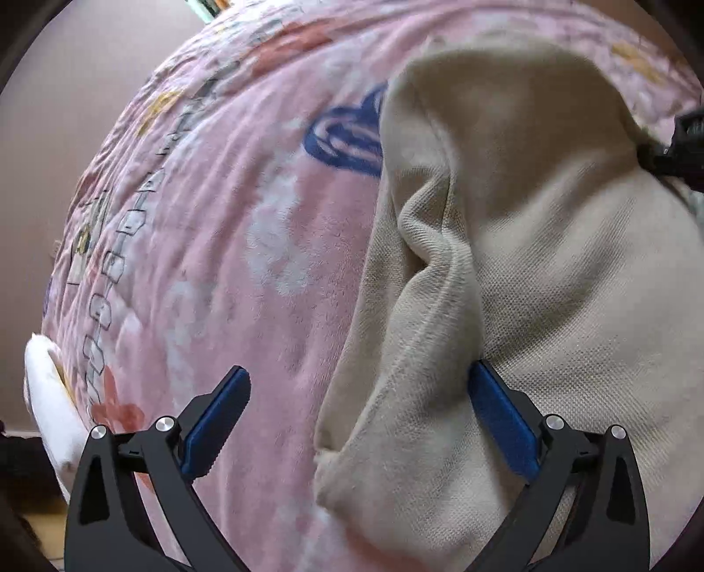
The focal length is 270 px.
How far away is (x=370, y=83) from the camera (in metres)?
0.186

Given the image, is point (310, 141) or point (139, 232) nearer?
point (310, 141)

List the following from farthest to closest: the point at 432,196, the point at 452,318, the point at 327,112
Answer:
the point at 327,112 > the point at 432,196 > the point at 452,318

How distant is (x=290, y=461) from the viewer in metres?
0.148

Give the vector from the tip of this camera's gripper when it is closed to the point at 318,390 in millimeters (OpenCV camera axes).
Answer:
(-21, 24, 23)

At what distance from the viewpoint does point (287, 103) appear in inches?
8.12

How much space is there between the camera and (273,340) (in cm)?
16.7

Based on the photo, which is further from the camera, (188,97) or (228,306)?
(188,97)

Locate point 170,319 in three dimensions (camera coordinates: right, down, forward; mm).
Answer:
(-159, 24, 195)

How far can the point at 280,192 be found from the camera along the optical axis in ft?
0.612

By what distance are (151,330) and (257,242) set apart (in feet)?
0.463

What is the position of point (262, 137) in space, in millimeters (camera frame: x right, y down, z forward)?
(-81, -137, 203)

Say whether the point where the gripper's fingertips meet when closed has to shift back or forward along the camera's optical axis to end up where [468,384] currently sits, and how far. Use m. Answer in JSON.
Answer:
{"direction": "back", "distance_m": 0.029}

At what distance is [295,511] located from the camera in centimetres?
13.9

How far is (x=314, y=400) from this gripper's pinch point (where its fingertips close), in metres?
0.044

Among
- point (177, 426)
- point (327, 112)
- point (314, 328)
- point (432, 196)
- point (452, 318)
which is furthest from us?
point (327, 112)

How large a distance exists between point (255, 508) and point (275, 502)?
0.024 meters

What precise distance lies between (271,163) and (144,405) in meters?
0.255

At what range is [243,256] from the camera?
0.184 meters

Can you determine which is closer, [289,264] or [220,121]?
[289,264]

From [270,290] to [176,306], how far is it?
3.91 inches

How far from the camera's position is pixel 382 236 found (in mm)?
136

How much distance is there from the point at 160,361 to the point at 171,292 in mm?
63

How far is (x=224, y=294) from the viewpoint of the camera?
0.183 m

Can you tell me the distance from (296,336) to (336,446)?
0.071 metres

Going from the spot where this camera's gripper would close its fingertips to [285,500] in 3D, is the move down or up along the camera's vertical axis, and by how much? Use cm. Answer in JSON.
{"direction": "down", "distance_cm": 10.9}

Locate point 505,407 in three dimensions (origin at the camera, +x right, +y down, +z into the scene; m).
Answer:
(0.051, 0.039, 0.076)
